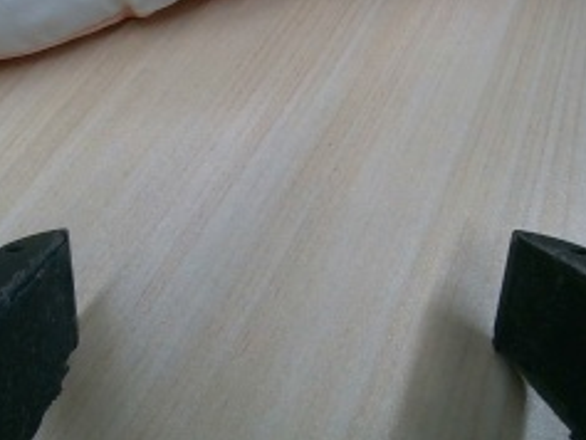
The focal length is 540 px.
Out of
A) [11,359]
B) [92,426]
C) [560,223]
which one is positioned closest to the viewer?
[11,359]

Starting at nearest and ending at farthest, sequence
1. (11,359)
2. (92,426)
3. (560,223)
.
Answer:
(11,359)
(92,426)
(560,223)

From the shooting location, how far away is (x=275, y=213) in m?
0.118

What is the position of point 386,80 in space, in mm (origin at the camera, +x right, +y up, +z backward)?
(23, 35, -140)

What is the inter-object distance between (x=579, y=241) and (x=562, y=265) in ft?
0.169

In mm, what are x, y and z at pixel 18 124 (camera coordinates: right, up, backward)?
(-66, 23, -123)

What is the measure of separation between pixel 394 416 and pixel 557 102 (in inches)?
3.57

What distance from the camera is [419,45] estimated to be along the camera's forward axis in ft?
0.481

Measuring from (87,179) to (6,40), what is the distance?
41 millimetres

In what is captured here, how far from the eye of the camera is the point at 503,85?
143 mm

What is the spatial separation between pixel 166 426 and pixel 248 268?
35mm

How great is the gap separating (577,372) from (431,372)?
3.3 cm

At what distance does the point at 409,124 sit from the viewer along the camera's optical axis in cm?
13.4

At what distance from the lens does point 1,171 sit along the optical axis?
0.382 feet

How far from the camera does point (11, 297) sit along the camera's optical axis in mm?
66

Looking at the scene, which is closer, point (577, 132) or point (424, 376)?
point (424, 376)

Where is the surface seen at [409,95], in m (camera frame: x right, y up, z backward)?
(0.029, 0.031, -0.138)

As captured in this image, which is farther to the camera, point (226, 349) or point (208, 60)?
point (208, 60)

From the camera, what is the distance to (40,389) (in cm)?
7.4

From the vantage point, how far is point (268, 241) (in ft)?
0.378

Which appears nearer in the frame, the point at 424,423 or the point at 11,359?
the point at 11,359

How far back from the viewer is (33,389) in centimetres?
7.2
